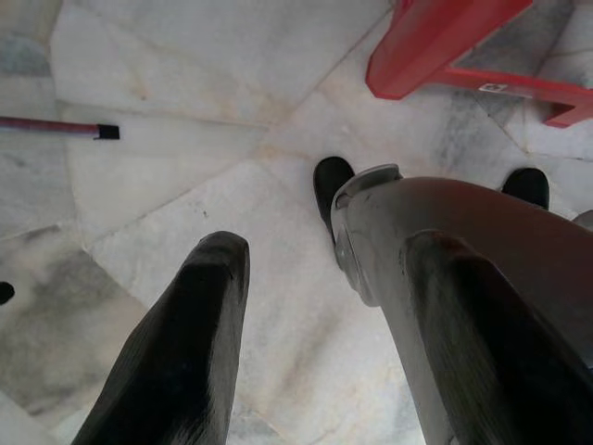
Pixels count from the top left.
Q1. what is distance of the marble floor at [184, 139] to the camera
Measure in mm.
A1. Around 613 millimeters.

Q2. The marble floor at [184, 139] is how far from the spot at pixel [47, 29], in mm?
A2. Around 272 millimeters.

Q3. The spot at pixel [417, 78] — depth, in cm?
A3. Around 48.7 centimeters.

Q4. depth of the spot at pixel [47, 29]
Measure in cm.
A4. Around 59.1 centimeters.

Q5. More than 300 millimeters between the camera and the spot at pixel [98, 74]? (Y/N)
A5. Y.

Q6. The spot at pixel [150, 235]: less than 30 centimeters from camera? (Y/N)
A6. N.

